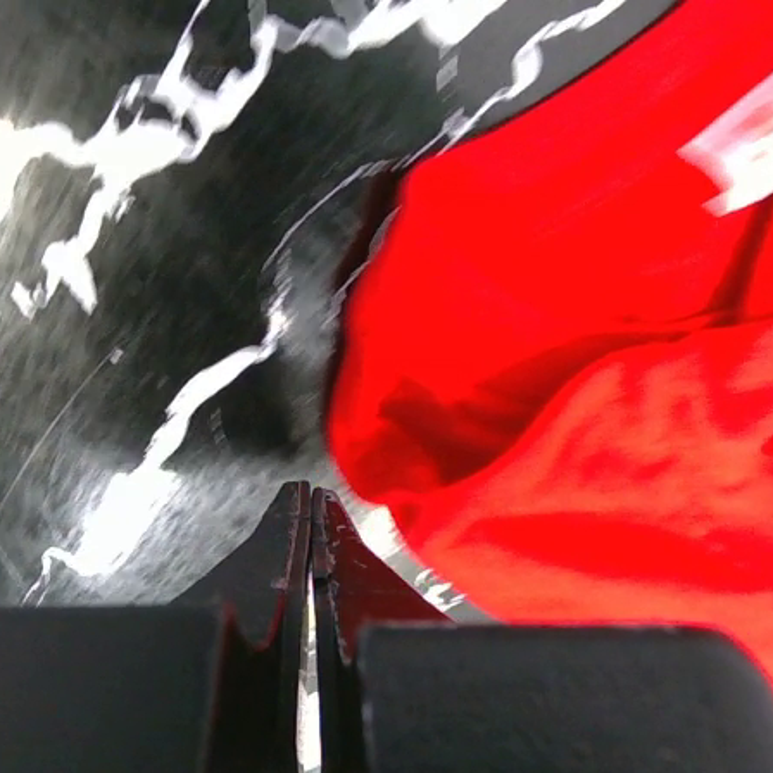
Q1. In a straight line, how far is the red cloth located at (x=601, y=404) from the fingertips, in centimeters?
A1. 7.1

